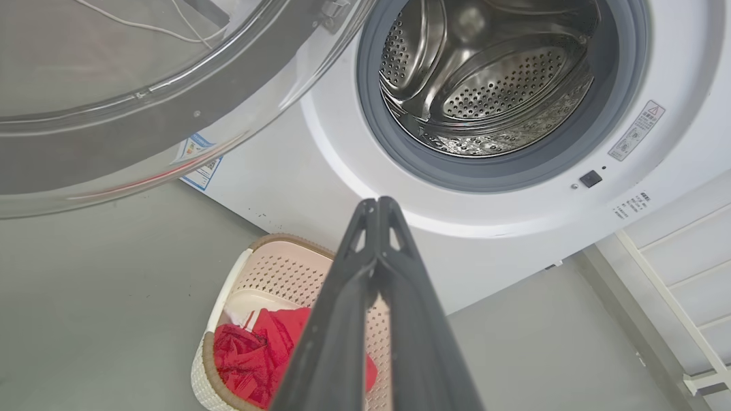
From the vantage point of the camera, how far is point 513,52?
712 mm

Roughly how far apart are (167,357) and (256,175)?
286 mm

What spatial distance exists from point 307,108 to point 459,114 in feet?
1.609

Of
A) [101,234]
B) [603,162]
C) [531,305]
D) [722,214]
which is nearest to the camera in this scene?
[603,162]

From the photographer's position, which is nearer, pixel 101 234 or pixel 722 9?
pixel 722 9

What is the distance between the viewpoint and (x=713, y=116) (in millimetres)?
354

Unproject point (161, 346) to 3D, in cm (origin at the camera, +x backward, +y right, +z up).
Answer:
(-48.4, -28.4, -19.6)

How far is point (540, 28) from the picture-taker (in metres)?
0.659

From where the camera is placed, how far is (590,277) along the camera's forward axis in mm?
1580

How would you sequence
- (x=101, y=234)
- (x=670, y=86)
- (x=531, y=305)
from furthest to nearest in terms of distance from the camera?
(x=531, y=305)
(x=101, y=234)
(x=670, y=86)

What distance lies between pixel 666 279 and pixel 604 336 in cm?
60.6

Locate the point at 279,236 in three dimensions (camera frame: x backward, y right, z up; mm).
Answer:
(-508, -127, -45)

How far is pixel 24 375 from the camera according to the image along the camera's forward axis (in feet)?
1.281

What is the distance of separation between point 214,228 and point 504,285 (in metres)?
0.537

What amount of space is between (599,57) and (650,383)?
5.355 feet

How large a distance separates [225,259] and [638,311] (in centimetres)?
196.5

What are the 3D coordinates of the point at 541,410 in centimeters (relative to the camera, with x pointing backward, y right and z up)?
(-86.3, 45.8, -53.6)

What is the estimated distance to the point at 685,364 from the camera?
1566 mm

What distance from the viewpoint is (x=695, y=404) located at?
146.5 cm

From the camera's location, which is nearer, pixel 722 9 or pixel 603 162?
pixel 722 9

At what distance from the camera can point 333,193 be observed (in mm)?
550

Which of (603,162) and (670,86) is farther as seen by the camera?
(603,162)

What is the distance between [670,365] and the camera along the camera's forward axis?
1514 millimetres
